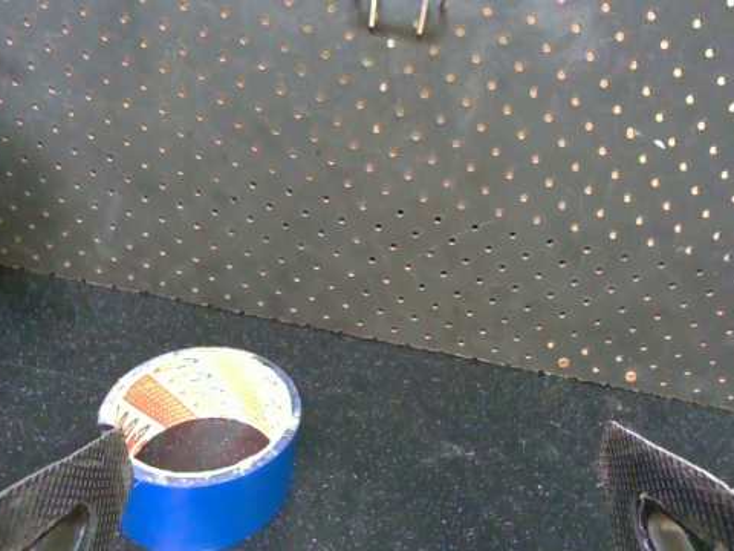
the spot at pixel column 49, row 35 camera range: 31.8 centimeters.
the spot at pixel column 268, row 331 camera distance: 37.4 centimeters.
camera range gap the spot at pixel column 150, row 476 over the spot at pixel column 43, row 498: 12.9 centimeters.
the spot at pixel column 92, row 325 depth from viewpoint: 34.9 centimeters.
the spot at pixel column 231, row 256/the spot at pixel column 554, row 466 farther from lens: The spot at pixel column 231, row 256.
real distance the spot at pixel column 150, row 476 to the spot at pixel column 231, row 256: 19.3 centimeters.
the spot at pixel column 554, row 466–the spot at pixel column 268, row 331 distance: 21.4 centimeters.
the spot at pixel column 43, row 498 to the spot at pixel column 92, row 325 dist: 31.3 centimeters.
